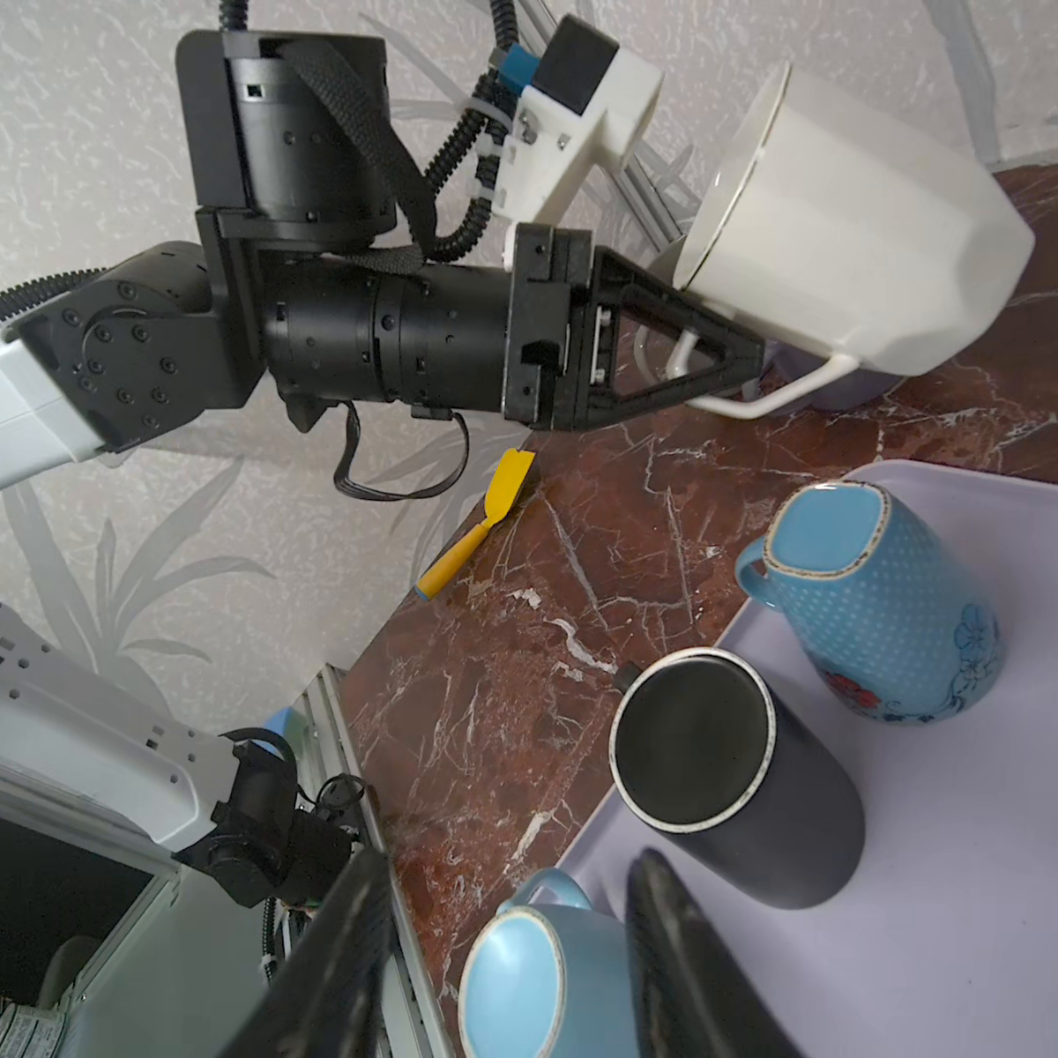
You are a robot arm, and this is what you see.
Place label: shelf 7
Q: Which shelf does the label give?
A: Shelf 7
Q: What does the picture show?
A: A robot arm holds a white mug by its handle above a dark red marbled surface, with more mugs upside down on a pale purple tray.
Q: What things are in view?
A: Robot arms, several mugs, a pale purple tray, a yellow spatula-like tool and a marbled surface.
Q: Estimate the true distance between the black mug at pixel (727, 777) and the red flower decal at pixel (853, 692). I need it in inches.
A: 3.8
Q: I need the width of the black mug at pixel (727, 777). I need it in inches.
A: 2.8
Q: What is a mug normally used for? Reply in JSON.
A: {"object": "mug", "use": "drinking hot drinks such as tea or coffee"}
